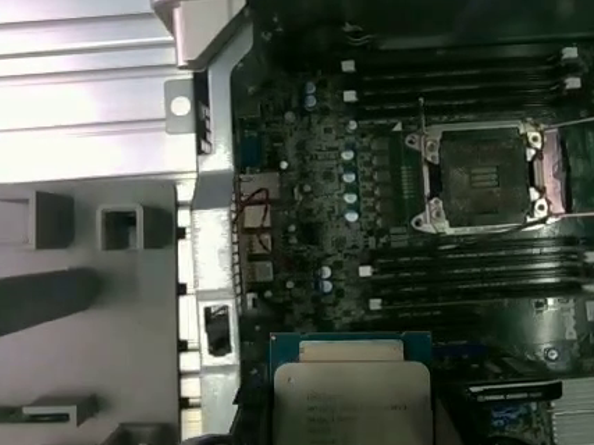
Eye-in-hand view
Q: The cpu at (x=351, y=433) and the point at (x=82, y=388): how much farther off is the second one (centimetres)?
A: That's about 24.8 cm.
Q: Please report the distance between the lens and the socket at (x=479, y=178). Use centimetres.
A: About 36.7 cm from the camera.
Q: How far is the point at (x=444, y=417) from me, looking through this camera (centimetres)?
A: Looks like 13.1 cm.
